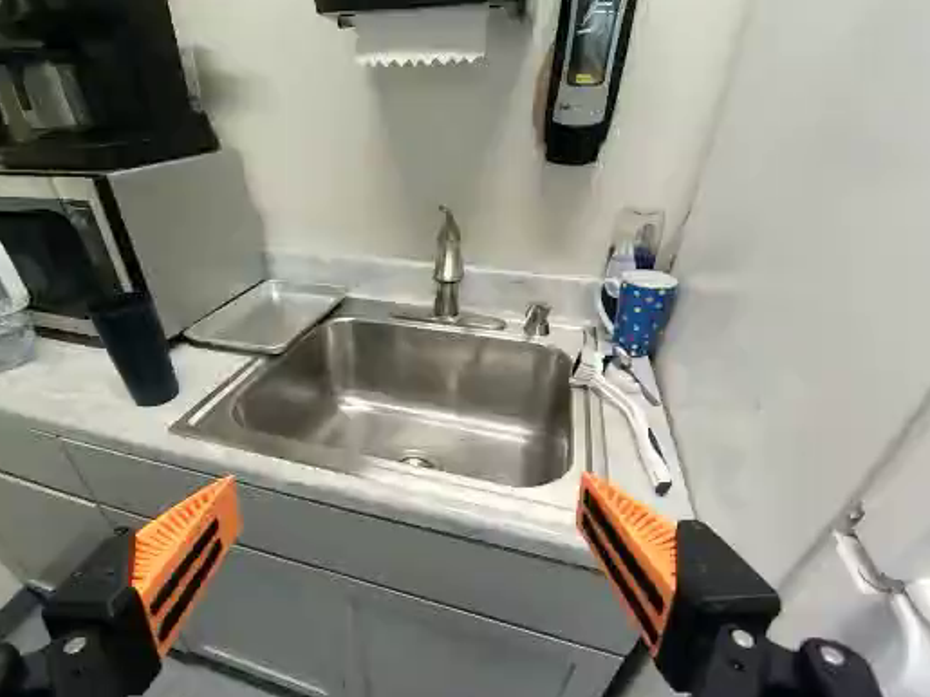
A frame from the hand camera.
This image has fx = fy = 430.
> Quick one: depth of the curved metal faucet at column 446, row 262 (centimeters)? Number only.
88.1
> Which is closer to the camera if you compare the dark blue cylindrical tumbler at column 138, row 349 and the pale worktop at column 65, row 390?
dark blue cylindrical tumbler
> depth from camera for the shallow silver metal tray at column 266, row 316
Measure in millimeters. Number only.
982
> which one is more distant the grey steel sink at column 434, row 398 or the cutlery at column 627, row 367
grey steel sink
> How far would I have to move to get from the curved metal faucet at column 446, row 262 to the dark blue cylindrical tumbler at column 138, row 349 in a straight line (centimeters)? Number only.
57.7
